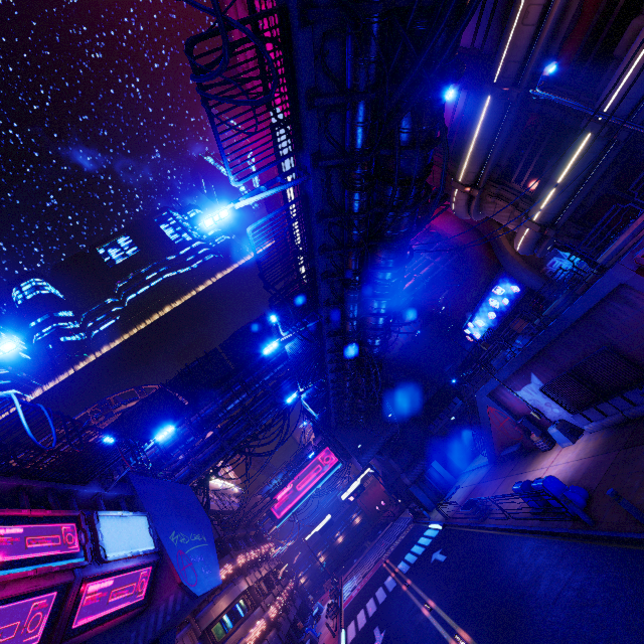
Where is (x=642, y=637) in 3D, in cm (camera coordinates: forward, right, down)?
(667, 664, 654)

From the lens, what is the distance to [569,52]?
43.5ft

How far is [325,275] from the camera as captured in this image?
13.0 m

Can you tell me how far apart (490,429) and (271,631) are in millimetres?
23914

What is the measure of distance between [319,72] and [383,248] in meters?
5.63

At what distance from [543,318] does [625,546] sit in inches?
349

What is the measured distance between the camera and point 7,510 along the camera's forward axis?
7.90 meters

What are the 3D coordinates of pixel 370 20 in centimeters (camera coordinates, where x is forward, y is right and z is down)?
(645, 98, -603)

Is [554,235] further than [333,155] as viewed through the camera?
Yes

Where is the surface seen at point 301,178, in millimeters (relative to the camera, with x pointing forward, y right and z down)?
(9070, -581, -4039)

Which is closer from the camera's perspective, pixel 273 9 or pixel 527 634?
pixel 273 9

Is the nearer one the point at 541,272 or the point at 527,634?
the point at 527,634

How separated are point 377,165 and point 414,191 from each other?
141 cm

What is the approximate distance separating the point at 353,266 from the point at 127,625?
16.4 m

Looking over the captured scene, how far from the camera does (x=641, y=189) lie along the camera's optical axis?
14094 mm

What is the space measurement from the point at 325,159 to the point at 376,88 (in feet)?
6.54

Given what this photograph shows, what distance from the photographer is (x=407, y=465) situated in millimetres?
33906

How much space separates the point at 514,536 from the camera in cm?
1438

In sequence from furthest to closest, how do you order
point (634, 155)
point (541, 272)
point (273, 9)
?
point (541, 272), point (634, 155), point (273, 9)

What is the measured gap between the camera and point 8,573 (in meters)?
7.27

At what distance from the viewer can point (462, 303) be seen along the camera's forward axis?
124 ft

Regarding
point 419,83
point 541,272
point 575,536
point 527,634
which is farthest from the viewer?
point 541,272

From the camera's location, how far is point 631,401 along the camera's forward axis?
514 inches
